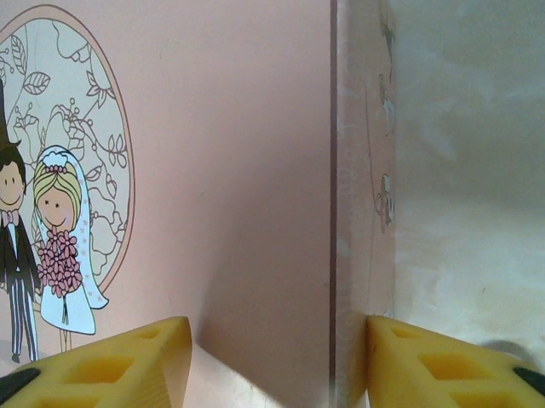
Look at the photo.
distance between point (213, 207) and point (162, 267) (mm): 27
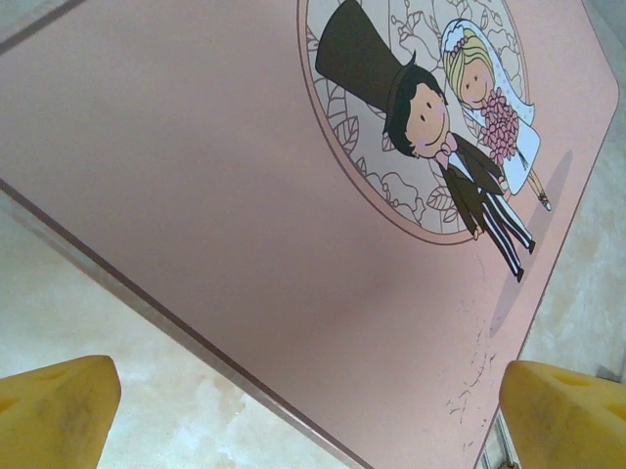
distance between point (515, 431) and point (154, 32) (mm): 121
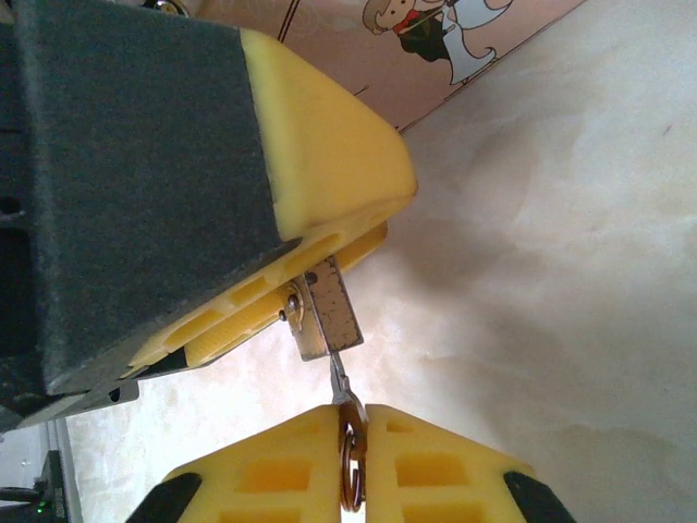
distance between point (454, 349) and point (557, 178) (mm): 48
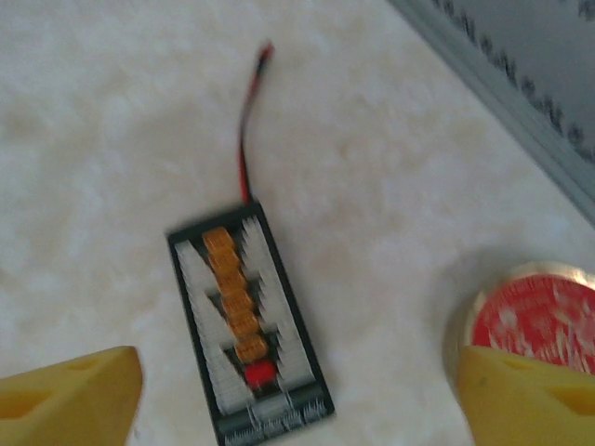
distance between point (495, 266) and point (326, 46) (mm): 224
